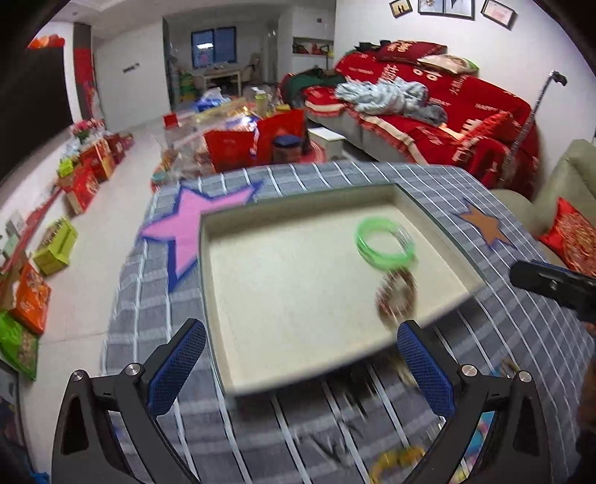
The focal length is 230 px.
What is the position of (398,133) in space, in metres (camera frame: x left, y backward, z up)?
(-0.563, -1.102, 0.701)

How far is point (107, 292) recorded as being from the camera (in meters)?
0.822

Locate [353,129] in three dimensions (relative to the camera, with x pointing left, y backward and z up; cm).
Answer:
(-39.2, -148.9, 93.0)

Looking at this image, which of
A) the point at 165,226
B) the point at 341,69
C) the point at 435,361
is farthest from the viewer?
the point at 341,69

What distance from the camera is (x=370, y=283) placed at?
0.779 ft

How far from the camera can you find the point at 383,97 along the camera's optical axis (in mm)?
1181

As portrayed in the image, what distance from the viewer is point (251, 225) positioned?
0.944ft

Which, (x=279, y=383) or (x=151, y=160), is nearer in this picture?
(x=279, y=383)

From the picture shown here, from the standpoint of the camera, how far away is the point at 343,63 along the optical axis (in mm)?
2115

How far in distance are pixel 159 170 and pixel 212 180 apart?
2.069 ft

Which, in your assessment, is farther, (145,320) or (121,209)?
(121,209)

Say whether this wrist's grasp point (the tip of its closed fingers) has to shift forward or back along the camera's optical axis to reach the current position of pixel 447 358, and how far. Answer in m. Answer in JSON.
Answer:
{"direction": "back", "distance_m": 0.060}

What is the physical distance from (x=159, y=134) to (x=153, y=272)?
690mm

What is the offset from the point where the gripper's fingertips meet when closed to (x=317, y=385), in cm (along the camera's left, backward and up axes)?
(-1.4, -3.8, -7.3)

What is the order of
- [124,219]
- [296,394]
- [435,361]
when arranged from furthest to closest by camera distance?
[124,219] → [296,394] → [435,361]

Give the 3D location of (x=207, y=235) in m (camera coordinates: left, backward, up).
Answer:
(0.116, -0.268, 0.024)

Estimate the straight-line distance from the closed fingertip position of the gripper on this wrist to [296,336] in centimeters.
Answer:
7.7

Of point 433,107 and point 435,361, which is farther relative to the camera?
point 433,107

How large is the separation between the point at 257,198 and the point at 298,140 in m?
0.434

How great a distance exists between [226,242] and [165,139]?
2.197ft

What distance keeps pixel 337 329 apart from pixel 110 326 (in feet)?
0.814

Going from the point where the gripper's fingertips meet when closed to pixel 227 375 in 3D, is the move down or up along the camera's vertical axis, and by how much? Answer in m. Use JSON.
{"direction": "down", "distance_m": 0.063}

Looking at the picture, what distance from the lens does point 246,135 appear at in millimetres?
594

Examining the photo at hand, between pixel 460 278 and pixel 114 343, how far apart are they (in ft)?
1.363

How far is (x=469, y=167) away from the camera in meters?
0.750

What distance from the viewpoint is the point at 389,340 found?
16.1 cm

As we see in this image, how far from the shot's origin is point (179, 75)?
143.37 inches
